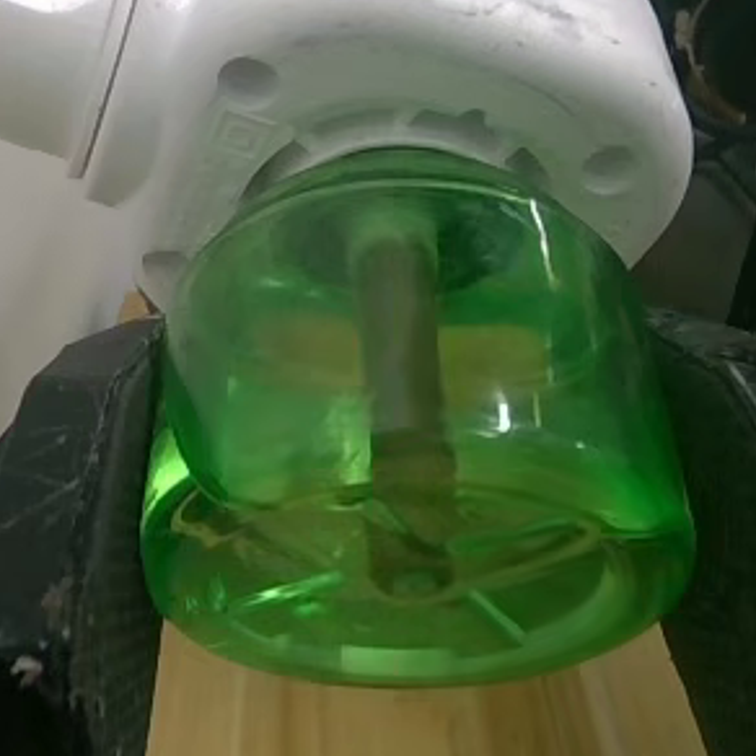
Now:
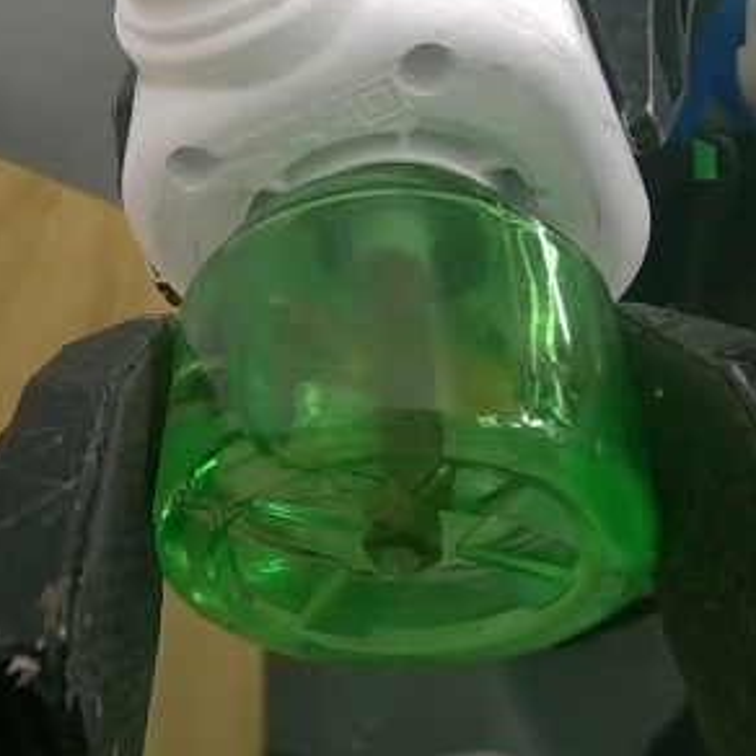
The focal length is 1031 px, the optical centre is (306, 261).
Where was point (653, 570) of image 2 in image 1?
on the gripper
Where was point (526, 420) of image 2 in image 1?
moved
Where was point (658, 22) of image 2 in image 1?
moved
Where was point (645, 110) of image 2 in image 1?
moved
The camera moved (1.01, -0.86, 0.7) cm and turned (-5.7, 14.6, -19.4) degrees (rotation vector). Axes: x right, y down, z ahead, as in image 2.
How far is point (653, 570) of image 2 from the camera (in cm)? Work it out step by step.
Same point in image 1: it moves with the camera, so can't triangulate
Depth ≈ 8.4 cm
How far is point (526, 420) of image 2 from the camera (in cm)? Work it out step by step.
Same point in image 1: it moved, so can't triangulate
Depth ≈ 7.7 cm
